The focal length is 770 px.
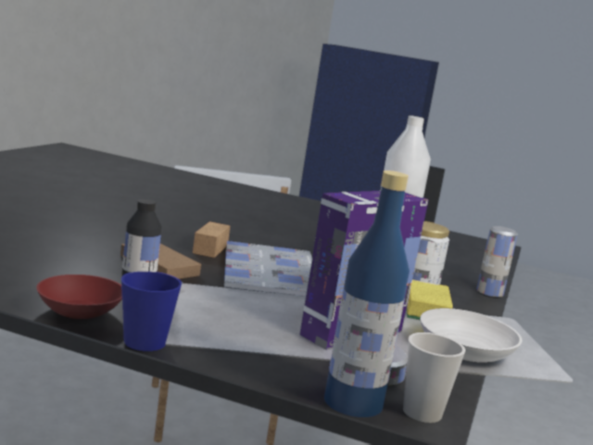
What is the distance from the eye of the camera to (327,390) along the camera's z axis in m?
0.970

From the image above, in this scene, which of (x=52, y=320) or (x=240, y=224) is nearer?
(x=52, y=320)

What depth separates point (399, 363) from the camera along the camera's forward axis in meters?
1.035

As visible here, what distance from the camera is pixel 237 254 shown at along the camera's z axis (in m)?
1.480

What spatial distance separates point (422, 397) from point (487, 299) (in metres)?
0.577

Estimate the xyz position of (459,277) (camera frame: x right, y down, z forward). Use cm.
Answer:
(34.0, 11.5, 159.9)

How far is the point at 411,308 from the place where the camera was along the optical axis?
4.274 ft

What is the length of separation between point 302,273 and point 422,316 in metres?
0.294

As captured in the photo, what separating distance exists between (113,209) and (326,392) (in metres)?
0.892

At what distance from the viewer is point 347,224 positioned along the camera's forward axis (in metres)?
1.077

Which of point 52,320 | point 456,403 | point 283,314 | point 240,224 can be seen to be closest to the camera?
point 456,403

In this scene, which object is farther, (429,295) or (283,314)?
(429,295)

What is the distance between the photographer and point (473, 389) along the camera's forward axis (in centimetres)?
107.4

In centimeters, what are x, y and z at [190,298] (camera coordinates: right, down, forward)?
(-17.1, 12.2, 124.7)

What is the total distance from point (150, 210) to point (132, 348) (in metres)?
0.306

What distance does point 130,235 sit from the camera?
1274mm

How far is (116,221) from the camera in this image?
161.9cm

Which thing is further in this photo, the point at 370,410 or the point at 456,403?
the point at 456,403

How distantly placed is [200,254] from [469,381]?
0.601 m

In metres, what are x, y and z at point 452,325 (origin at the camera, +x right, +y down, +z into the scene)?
(0.256, 0.170, 1.256)

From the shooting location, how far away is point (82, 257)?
1367 mm

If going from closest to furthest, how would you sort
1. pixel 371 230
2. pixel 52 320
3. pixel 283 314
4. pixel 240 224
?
1. pixel 371 230
2. pixel 52 320
3. pixel 283 314
4. pixel 240 224

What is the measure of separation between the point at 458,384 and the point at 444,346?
123mm
